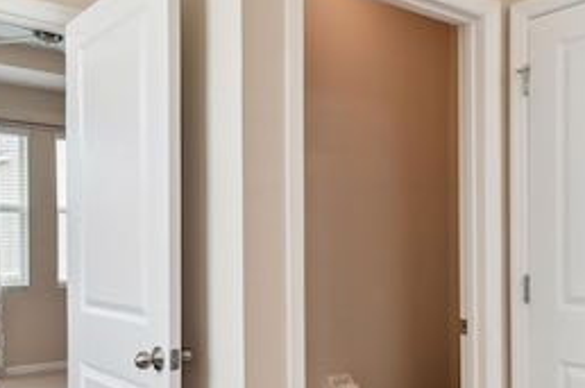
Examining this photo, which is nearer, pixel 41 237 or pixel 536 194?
pixel 536 194

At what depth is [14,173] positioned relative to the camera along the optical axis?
628cm

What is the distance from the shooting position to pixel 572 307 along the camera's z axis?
215 centimetres

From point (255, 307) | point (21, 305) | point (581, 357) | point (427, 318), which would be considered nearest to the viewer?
point (255, 307)

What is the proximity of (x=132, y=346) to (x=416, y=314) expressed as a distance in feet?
6.50

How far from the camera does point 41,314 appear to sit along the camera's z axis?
6.26 metres

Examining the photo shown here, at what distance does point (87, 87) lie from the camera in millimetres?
2282

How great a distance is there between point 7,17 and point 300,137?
3.97 feet

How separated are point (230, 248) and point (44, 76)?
4.72m

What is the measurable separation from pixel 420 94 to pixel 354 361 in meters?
1.44

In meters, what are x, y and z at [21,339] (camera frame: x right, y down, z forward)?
(-2.44, 1.32, 6.13)

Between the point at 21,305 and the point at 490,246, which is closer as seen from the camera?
the point at 490,246

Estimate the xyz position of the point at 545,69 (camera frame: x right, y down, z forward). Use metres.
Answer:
(0.83, -0.40, 2.27)

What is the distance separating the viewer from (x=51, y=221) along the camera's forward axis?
6368 millimetres

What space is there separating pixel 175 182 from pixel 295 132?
0.35m

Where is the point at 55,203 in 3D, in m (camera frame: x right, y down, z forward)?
(-2.19, 0.10, 6.39)

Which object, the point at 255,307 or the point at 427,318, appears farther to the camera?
the point at 427,318

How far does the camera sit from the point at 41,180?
6354 millimetres

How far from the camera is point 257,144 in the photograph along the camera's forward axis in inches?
70.2

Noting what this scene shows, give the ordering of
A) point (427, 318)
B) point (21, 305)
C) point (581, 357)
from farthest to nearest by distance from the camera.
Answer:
point (21, 305) → point (427, 318) → point (581, 357)

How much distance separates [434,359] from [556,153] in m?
1.73

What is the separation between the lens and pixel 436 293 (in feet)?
12.0

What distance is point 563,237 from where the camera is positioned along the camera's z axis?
2.18 m
